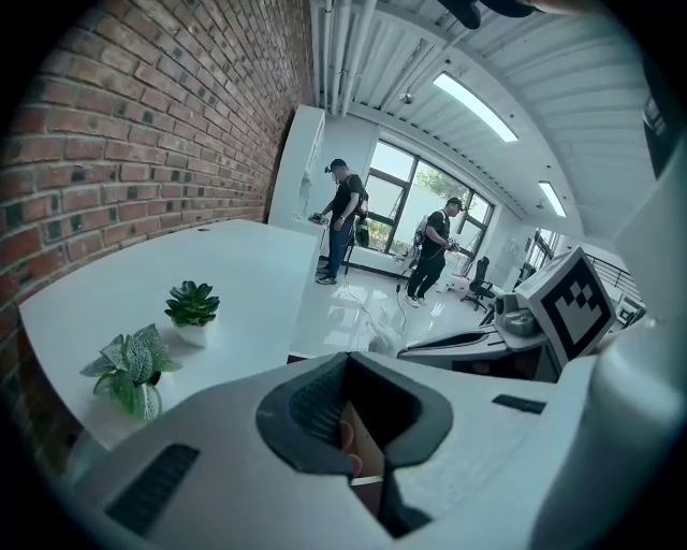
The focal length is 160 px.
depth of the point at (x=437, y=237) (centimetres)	210.8
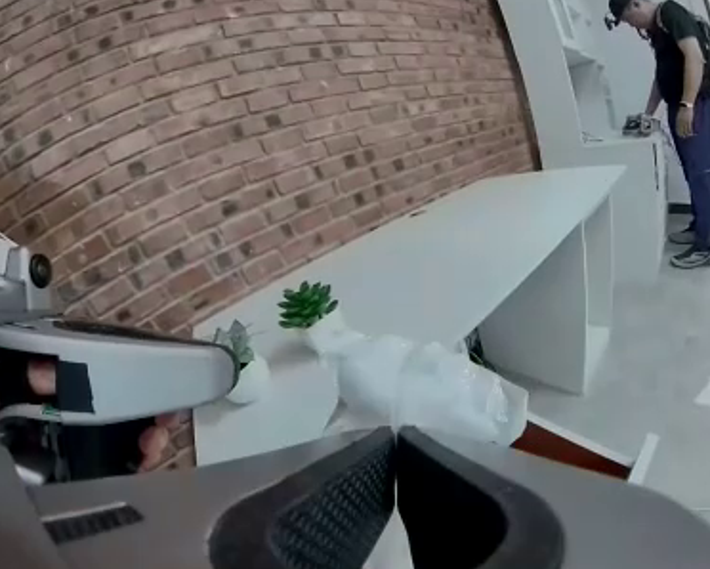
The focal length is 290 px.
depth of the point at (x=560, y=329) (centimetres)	80.5
